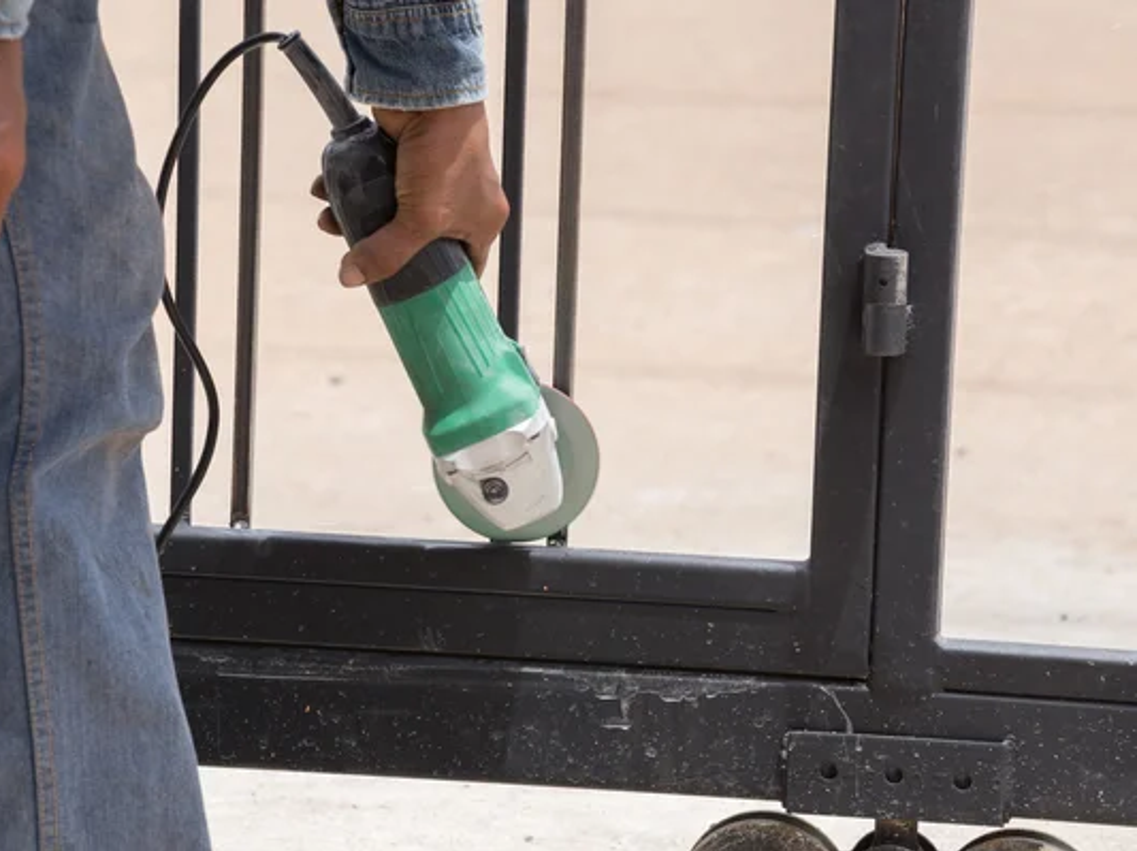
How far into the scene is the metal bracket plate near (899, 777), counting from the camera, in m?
around 1.951 m
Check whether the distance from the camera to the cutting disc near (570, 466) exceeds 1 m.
yes
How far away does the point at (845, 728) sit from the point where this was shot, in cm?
around 195.9 cm
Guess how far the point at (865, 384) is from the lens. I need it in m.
around 1.930 m
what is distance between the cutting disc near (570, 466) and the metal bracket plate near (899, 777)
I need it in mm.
around 292 mm
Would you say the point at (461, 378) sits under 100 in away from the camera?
yes
